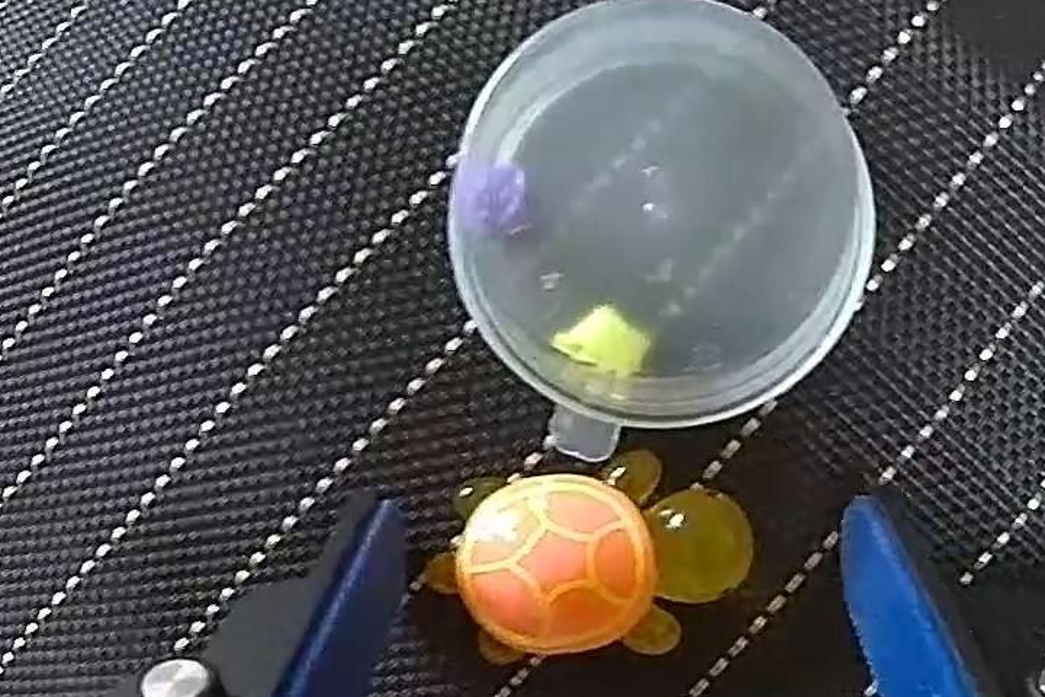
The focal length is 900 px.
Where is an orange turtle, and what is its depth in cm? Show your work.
Position in the image: (556, 562)
Edge pixels: (559, 473), (568, 652)
Span in the image = sqrt((568 - 559)^2 + (652 - 473)^2) = 179 px
Actual span: about 2.4 cm
Depth = focal length * actual span / span in the image = 900 * 2.4 / 179 = 12.1 cm
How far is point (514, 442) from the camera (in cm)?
12.6
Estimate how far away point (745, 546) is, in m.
0.12
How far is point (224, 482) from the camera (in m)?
0.12
